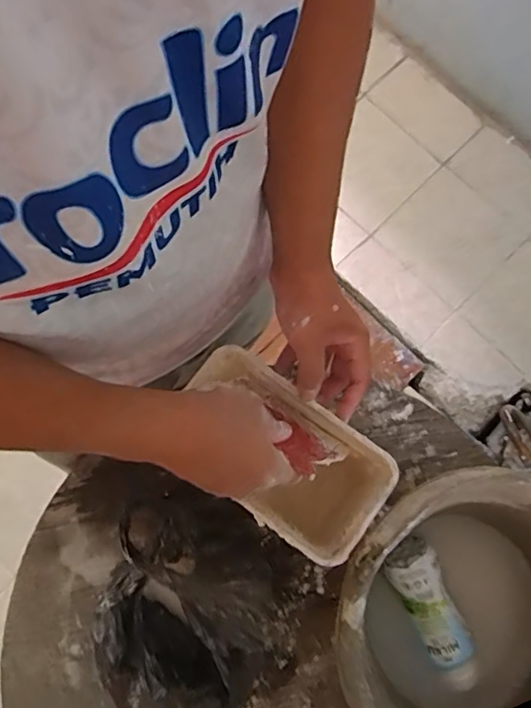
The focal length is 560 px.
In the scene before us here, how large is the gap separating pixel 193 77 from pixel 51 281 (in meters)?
0.130

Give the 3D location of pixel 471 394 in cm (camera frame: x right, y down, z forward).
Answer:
(51.7, 10.2, 141.2)

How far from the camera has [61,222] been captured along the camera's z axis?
10.20 inches

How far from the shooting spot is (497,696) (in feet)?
1.777

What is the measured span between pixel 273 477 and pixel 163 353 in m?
0.187

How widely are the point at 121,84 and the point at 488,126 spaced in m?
1.592

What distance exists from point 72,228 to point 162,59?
0.085 m

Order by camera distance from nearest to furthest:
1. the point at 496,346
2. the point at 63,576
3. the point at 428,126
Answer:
the point at 63,576
the point at 496,346
the point at 428,126

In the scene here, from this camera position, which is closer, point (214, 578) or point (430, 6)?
point (214, 578)

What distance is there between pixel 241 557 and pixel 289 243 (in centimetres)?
30.8

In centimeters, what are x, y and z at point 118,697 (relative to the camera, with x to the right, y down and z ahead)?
(-14.2, 33.2, 54.3)

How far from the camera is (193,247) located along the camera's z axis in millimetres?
361

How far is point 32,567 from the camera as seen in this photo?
0.615 meters

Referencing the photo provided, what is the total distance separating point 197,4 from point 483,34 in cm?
151.3

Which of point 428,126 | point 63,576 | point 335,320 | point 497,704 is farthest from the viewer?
point 428,126

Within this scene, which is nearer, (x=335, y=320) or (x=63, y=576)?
(x=335, y=320)

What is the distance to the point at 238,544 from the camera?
1.844 feet

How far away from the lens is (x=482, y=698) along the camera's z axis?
542 mm

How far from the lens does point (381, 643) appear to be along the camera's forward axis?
0.576 meters

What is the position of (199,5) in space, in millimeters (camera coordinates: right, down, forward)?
(-25, -135, 218)

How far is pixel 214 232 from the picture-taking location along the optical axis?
373 millimetres

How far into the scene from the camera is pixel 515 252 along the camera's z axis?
148.8cm

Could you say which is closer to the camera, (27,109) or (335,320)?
(27,109)
